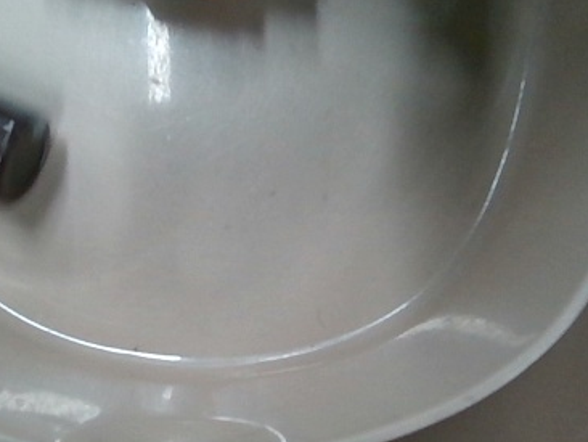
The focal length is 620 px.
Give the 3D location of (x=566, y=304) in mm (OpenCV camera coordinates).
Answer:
(67, 21, 161)

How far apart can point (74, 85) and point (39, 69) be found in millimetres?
13

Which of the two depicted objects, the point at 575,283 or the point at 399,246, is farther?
the point at 399,246

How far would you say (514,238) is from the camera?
0.195 metres

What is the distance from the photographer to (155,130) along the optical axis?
0.200 m

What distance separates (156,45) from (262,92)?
37 mm

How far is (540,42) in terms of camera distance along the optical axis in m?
0.213

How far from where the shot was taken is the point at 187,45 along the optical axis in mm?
202

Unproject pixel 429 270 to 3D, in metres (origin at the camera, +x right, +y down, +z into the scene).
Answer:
(0.043, 0.016, 0.203)

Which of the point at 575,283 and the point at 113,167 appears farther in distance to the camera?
the point at 113,167

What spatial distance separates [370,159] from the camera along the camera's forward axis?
0.206 m

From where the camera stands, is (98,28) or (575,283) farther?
(98,28)

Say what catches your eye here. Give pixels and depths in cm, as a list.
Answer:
- dustpan (228, 261): 19.9 cm

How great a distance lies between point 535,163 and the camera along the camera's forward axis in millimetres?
203

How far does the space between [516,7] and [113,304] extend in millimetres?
159

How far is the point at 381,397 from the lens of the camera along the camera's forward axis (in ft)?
0.517

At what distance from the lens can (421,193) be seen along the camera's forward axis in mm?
206

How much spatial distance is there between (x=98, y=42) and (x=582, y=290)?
6.24 inches
